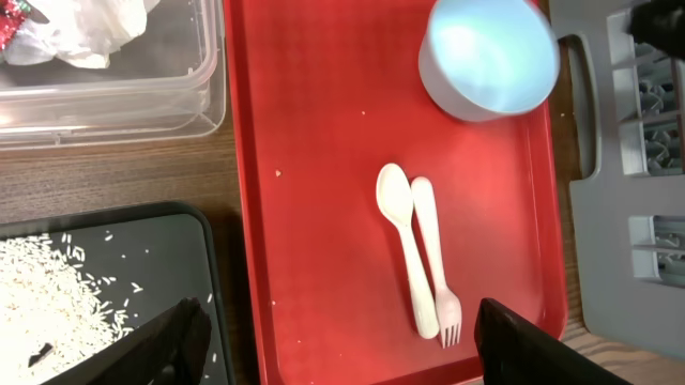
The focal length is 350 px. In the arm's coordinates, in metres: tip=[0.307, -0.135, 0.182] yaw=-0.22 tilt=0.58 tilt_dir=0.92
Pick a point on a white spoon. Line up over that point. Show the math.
White spoon: at (393, 190)
Where the gripper would land: (278, 249)
Gap right in the picture ≈ 0.095 m
Gap up in the picture ≈ 0.049 m
Picture right, in the arm's axes = (cos(yaw), sin(yaw)) = (cos(-0.22), sin(-0.22)) = (0.976, -0.218)
Picture up, in the arm's axes = (-sin(yaw), cos(yaw)) = (0.218, 0.976)
Move = gap right × picture right + gap up × picture up = 0.095 × (0.976, -0.218) + 0.049 × (0.218, 0.976) = (0.103, 0.027) m
Goal = tip + move = (0.307, -0.135) + (0.103, 0.027) = (0.410, -0.108) m
Length of the move = √(0.103² + 0.027²) = 0.106 m
Lined up before moving (within 0.02 m)? 0.106 ≥ 0.02, so no
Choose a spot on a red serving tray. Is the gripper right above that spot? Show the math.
Red serving tray: at (336, 113)
Where the gripper would land: (278, 249)
Gap right in the picture ≈ 0.045 m
Gap up in the picture ≈ 0.114 m
Picture right, in the arm's axes = (cos(yaw), sin(yaw)) = (cos(-0.22), sin(-0.22)) = (0.976, -0.218)
Picture up, in the arm's axes = (-sin(yaw), cos(yaw)) = (0.218, 0.976)
Move = gap right × picture right + gap up × picture up = 0.045 × (0.976, -0.218) + 0.114 × (0.218, 0.976) = (0.069, 0.101) m
Goal = tip + move = (0.307, -0.135) + (0.069, 0.101) = (0.376, -0.034) m
Length of the move = √(0.069² + 0.101²) = 0.122 m
Lined up (within 0.02 m)? 0.122 ≥ 0.02, so no
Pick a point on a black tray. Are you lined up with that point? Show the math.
Black tray: at (161, 231)
Where the gripper would land: (278, 249)
Gap right in the picture ≈ -0.086 m
Gap up in the picture ≈ 0.015 m
Picture right, in the arm's axes = (cos(yaw), sin(yaw)) = (cos(-0.22), sin(-0.22)) = (0.976, -0.218)
Picture up, in the arm's axes = (-sin(yaw), cos(yaw)) = (0.218, 0.976)
Move = gap right × picture right + gap up × picture up = -0.086 × (0.976, -0.218) + 0.015 × (0.218, 0.976) = (-0.081, 0.033) m
Goal = tip + move = (0.307, -0.135) + (-0.081, 0.033) = (0.226, -0.102) m
Length of the move = √((-0.081)² + 0.033²) = 0.087 m
Lined up (within 0.02 m)? 0.087 ≥ 0.02, so no
